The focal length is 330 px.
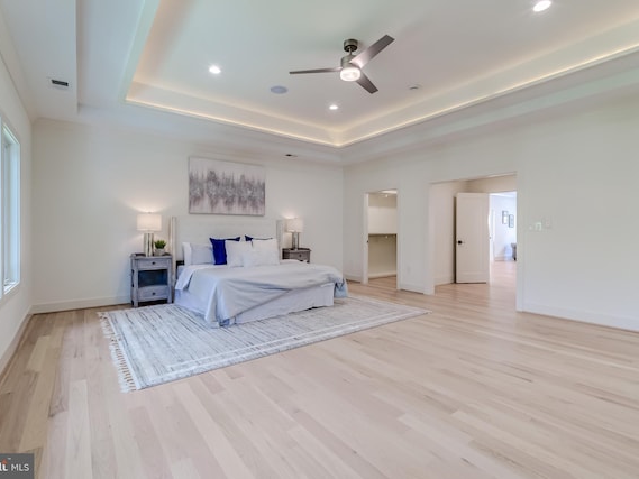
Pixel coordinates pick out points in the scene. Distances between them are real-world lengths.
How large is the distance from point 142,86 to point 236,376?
12.6 feet

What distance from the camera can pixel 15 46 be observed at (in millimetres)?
2632

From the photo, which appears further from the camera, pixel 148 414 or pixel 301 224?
pixel 301 224

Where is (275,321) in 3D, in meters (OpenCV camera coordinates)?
(-0.55, 1.02, 4.02)

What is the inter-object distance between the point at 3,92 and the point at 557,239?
6136 mm

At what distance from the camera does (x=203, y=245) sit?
17.6ft

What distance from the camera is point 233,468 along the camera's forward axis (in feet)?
5.06

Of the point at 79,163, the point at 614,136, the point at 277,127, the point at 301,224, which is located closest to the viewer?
the point at 614,136

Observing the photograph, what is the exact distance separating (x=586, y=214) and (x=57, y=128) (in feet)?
23.1

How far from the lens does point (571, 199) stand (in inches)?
165

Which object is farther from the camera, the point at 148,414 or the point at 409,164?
the point at 409,164

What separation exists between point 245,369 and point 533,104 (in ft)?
14.6

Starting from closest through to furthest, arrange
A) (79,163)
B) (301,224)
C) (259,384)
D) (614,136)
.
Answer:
(259,384), (614,136), (79,163), (301,224)

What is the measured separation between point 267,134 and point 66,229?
3.23 m

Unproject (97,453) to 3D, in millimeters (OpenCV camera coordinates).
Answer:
(-1120, 1079, 1622)

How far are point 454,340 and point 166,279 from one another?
4.14 meters

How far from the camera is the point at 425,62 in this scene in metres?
3.73

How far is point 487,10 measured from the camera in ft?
9.32

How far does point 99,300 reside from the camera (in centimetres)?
472

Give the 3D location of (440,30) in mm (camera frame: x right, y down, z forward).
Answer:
(1158, -1998, 3126)

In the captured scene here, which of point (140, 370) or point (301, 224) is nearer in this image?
point (140, 370)

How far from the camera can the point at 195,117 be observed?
458 cm

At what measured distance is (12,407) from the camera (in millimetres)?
2024
